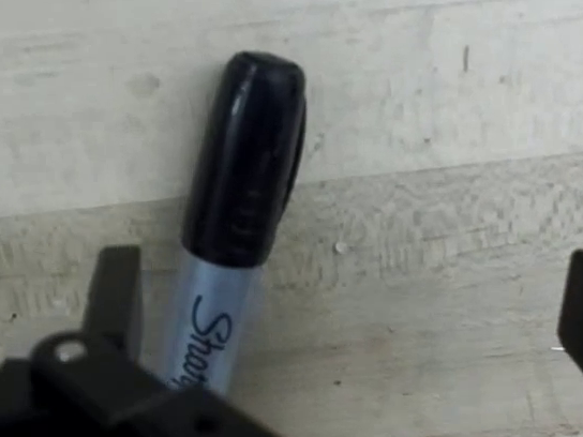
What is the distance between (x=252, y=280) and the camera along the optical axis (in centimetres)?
19.7

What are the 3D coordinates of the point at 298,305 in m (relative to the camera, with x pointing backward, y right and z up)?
(-0.224, 0.002, -0.025)

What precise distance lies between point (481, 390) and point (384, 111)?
0.093m

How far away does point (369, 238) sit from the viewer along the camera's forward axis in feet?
0.716

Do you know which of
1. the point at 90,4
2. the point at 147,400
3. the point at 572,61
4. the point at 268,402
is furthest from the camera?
the point at 268,402

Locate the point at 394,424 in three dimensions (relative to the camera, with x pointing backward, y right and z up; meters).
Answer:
(-0.244, 0.031, -0.062)

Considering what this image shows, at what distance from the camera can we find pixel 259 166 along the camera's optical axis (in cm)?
18.4

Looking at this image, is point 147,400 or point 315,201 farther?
point 315,201

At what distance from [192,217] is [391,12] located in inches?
2.76

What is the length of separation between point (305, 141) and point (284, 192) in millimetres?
19

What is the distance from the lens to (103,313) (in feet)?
0.414

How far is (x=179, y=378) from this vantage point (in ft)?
0.667

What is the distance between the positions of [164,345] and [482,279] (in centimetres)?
9.1

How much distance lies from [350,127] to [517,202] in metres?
0.052

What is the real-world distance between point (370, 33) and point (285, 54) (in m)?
0.021

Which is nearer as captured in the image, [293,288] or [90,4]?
[90,4]

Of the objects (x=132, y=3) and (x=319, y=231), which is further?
(x=319, y=231)

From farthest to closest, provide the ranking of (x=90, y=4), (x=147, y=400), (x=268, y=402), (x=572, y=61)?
1. (x=268, y=402)
2. (x=572, y=61)
3. (x=90, y=4)
4. (x=147, y=400)

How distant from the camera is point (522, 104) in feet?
0.687

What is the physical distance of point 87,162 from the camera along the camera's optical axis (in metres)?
0.198

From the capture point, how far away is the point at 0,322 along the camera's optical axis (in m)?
0.213

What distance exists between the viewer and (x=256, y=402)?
0.235 m

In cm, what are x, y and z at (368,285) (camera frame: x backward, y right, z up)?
(-22.4, 2.1, -1.9)
